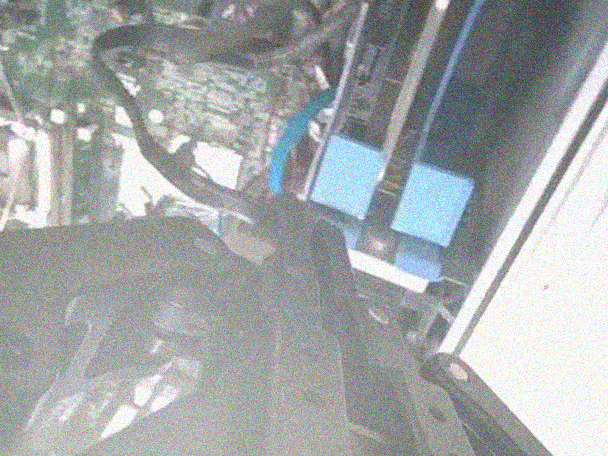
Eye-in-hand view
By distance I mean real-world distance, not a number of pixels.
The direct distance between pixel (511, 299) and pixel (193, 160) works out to 0.230m.
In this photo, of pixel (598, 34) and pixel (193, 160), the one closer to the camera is pixel (598, 34).
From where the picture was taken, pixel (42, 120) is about 0.396m away.
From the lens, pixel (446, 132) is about 0.330m away.
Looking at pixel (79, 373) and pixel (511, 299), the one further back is pixel (511, 299).
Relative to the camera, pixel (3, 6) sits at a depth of 0.364m.
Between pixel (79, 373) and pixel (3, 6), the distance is 0.351m.
